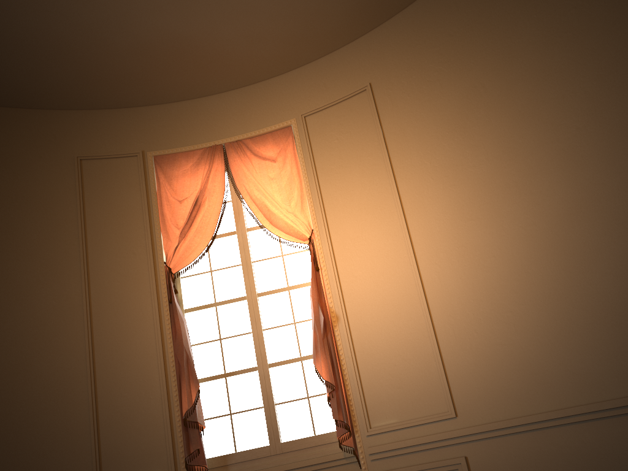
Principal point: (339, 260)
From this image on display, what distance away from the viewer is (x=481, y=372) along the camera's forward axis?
378 centimetres

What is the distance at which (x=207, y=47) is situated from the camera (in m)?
4.55

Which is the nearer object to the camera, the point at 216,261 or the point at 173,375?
the point at 173,375

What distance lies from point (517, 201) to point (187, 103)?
3.19 m

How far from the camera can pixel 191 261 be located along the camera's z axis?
4.67 m

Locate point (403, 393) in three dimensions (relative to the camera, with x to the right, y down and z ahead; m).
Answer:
(0.48, 0.98, 4.03)

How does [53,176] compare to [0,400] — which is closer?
[0,400]

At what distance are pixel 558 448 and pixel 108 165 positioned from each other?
424 centimetres

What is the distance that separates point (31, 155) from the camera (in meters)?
4.68

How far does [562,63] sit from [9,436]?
15.1 feet

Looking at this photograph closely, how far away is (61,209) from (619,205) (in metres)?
4.25

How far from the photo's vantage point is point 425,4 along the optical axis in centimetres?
446

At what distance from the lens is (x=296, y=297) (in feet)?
15.5

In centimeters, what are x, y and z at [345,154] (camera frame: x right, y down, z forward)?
(6, -91, 465)

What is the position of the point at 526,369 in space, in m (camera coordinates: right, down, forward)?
(1.24, 0.72, 3.61)

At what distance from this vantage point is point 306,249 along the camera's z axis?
483 centimetres

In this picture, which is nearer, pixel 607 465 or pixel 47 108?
pixel 607 465

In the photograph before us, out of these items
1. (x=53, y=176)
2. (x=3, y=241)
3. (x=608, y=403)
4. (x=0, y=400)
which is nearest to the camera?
(x=608, y=403)

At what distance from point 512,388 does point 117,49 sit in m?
3.97

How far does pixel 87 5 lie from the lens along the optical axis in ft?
12.9

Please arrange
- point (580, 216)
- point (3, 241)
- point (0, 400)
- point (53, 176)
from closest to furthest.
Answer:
point (580, 216), point (0, 400), point (3, 241), point (53, 176)

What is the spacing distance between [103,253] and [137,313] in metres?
0.60

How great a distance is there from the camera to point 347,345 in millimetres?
4241
